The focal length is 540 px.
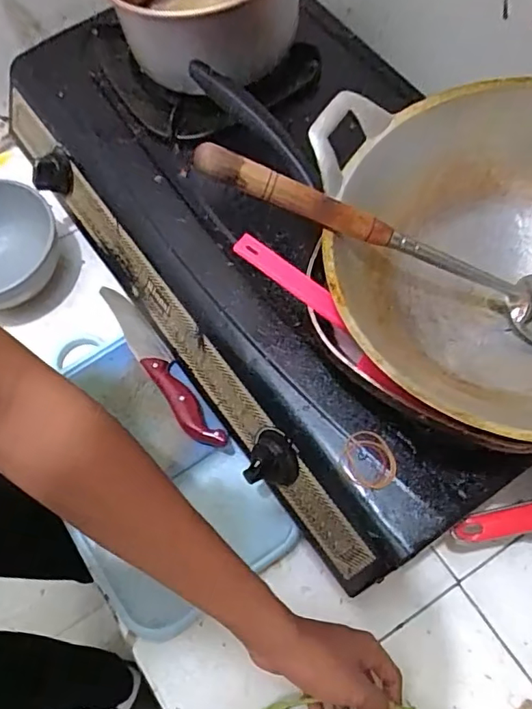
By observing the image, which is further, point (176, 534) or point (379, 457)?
point (379, 457)

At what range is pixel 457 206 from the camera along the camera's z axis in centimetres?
48.4

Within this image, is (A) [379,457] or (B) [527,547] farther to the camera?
(B) [527,547]

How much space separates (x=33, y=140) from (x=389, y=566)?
614mm

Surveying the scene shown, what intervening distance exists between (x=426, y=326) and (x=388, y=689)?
0.306 m

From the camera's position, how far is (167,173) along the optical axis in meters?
0.588

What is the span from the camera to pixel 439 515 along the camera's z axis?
16.50 inches

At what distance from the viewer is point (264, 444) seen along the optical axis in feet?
1.575

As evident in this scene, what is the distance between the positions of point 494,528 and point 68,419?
14.01 inches

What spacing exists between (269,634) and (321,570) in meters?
0.161

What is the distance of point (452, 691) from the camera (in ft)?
1.493

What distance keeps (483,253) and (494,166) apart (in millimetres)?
69

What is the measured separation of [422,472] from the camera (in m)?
0.433

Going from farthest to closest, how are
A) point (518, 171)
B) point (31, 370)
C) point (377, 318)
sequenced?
point (518, 171)
point (377, 318)
point (31, 370)

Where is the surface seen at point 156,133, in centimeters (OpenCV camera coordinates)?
(-11.4, -22.6, 60.4)

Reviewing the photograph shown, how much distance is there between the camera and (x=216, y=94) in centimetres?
51.8

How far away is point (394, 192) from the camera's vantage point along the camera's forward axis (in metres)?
0.485

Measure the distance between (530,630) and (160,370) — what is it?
0.448m

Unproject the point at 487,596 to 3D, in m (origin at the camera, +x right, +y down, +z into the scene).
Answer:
(0.217, 0.237, 0.492)

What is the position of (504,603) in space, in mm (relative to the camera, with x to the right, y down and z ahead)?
(232, 242, 489)

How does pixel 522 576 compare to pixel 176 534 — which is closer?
pixel 176 534

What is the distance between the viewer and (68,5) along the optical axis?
705 millimetres

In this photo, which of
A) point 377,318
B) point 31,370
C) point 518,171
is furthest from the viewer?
point 518,171
